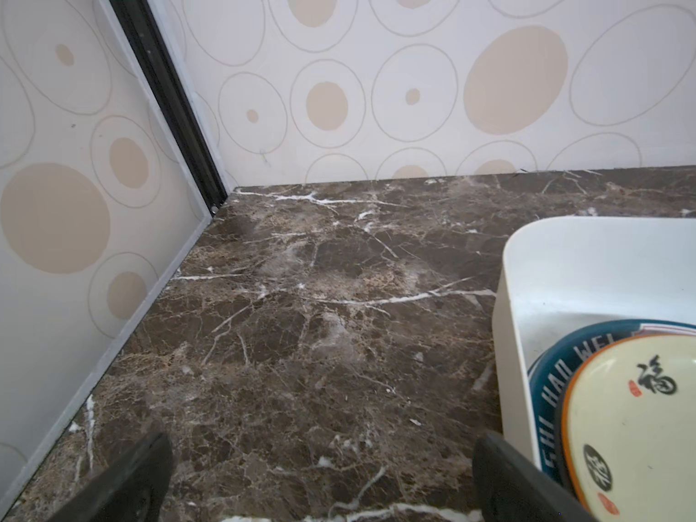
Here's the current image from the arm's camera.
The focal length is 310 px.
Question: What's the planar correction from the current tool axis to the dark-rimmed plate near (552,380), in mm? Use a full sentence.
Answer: The in-plane displacement from the gripper axis to the dark-rimmed plate near (552,380) amounts to 143 mm right and 51 mm down.

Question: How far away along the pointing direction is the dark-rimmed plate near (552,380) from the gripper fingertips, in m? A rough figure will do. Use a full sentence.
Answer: The forward offset of the dark-rimmed plate near (552,380) from the gripper's fingertips along the tool axis is 0.08 m.

